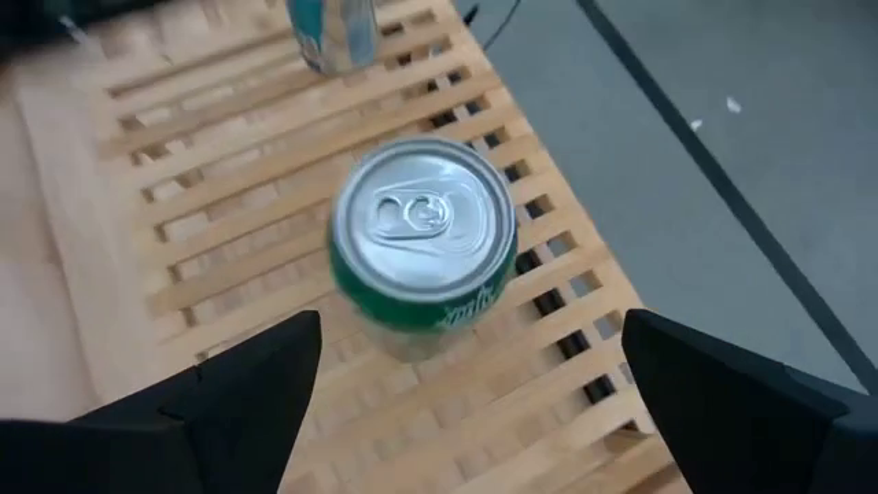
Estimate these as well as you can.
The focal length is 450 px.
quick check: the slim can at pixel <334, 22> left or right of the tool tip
Left

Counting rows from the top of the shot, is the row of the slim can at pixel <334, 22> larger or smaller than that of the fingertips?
Smaller

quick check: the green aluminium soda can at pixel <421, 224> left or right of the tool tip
Left

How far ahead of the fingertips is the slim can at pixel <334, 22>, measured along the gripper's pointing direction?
Around 18.9 centimeters

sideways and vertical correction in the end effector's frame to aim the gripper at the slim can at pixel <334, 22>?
6.9 centimeters to the left, 8.8 centimeters up

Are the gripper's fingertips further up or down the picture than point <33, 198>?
Down

